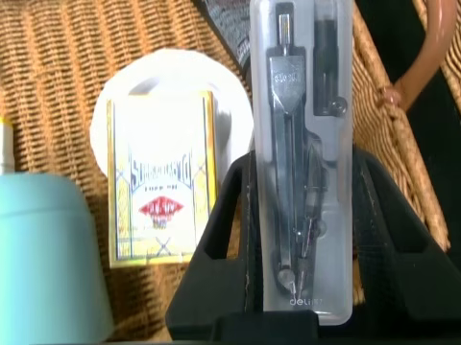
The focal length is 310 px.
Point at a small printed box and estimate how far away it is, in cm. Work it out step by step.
Pixel: (161, 169)
Endpoints: (160, 96), (163, 262)
Span in the image = √((163 − 160)² + (262 − 96)²) = 166 px
Actual span ≈ 9.5 cm
Distance from the camera = focal length × actual span ÷ span in the image = 310 × 9.5 ÷ 166 = 17.7 cm
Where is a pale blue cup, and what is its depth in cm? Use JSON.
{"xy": [42, 301], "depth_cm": 14.9}
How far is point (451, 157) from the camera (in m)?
0.24
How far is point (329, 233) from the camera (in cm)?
11.3
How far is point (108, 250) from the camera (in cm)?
21.2
